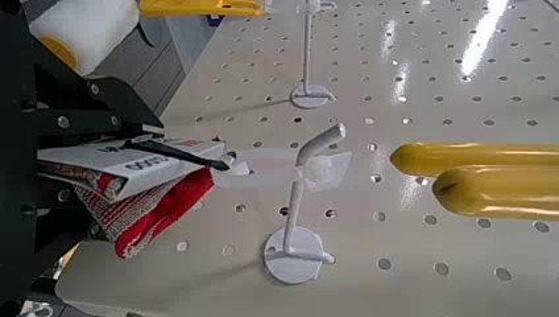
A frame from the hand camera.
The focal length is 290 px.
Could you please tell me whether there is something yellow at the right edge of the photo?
Yes, there is.

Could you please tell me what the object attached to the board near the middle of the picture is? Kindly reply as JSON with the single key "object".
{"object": "white hook"}

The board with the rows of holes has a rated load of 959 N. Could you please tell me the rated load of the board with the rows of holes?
The board's rated load is 959 N.

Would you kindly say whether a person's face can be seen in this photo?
No, there is no person's face in the photo.

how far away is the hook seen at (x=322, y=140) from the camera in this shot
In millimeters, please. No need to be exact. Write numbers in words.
Eighty-three millimetres.

